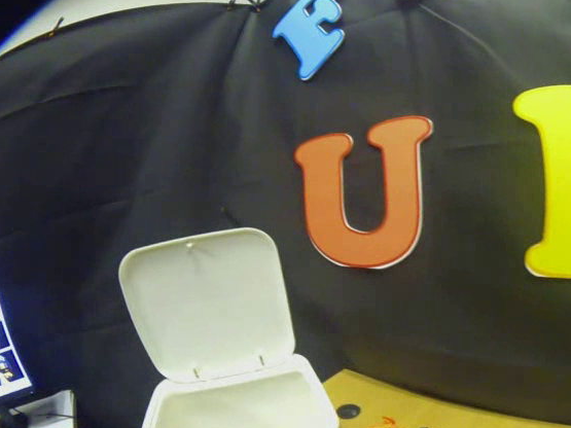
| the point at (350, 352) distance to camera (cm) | 62.6 |
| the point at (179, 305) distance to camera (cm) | 38.0 |
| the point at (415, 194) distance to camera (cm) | 50.1 |
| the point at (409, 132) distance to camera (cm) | 50.6 |
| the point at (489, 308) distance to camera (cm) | 40.0 |
